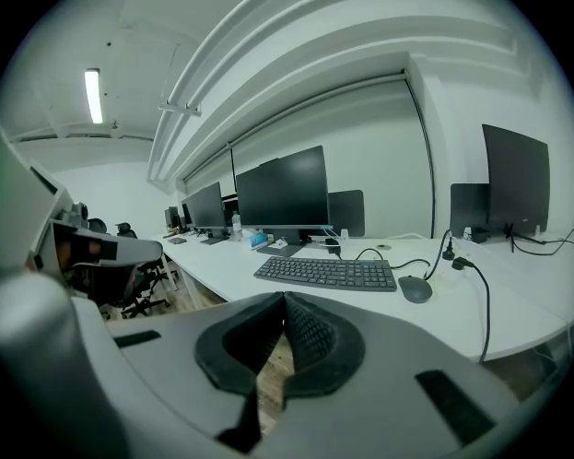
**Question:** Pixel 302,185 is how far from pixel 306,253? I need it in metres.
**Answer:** About 0.290 m, straight-line.

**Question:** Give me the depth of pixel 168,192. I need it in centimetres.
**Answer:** About 267.3 cm.

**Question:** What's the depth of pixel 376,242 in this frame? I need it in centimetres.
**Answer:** I'd estimate 58.9 cm.

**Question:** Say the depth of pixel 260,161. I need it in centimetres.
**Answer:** Depth: 122.8 cm.

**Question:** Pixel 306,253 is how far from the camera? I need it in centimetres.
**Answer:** It's about 61.0 cm away.

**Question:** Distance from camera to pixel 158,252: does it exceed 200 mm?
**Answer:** no

